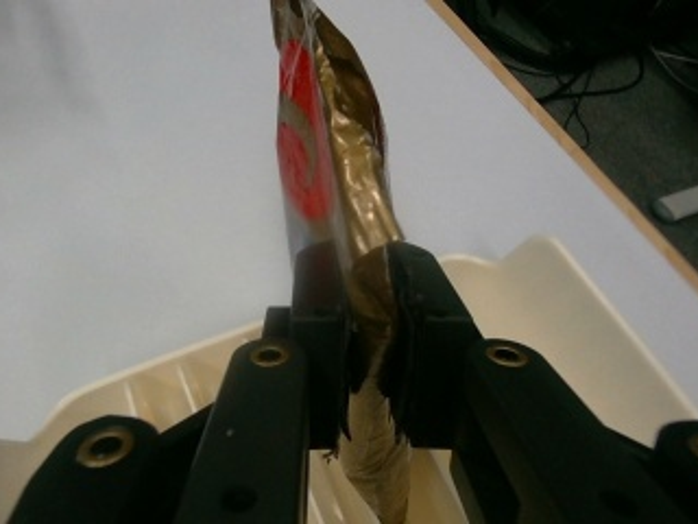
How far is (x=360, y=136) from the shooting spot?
8.9 cm

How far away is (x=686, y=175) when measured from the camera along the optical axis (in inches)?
56.23

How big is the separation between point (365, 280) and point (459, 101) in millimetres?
360

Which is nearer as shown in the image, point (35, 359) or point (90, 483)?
point (90, 483)

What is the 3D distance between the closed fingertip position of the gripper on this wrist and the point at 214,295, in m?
0.180

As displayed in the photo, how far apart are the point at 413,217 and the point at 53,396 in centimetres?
24.1

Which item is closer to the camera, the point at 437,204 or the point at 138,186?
the point at 138,186

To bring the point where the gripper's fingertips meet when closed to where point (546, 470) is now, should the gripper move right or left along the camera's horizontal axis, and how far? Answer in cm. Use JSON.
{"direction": "right", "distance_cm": 2.1}

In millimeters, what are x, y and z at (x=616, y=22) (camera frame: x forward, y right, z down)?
(1490, 804, -723)

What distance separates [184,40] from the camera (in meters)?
0.385

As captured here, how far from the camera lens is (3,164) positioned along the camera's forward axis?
293mm

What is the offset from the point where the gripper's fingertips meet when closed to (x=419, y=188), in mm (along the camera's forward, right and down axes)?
(233, 50, -59)

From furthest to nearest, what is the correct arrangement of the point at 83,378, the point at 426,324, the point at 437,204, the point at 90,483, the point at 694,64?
the point at 694,64 → the point at 437,204 → the point at 83,378 → the point at 426,324 → the point at 90,483

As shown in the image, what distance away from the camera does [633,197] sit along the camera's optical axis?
4.424 feet

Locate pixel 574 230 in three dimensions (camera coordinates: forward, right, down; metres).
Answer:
(0.351, 0.160, -0.023)

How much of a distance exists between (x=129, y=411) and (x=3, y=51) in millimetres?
315

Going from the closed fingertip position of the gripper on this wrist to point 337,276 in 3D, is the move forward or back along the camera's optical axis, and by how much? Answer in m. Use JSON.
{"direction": "back", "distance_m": 0.024}

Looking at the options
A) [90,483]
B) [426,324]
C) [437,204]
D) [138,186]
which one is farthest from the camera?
[437,204]

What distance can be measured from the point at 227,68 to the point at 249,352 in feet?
1.175

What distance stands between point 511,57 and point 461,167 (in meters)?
1.400

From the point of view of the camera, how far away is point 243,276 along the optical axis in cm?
28.4

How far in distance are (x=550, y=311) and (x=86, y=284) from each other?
24.7 centimetres

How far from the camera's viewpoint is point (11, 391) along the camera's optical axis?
8.91 inches

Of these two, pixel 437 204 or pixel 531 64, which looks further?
pixel 531 64

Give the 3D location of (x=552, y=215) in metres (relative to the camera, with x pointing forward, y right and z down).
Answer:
(0.355, 0.147, -0.034)

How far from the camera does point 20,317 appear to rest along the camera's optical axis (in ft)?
0.806

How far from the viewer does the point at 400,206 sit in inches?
13.18
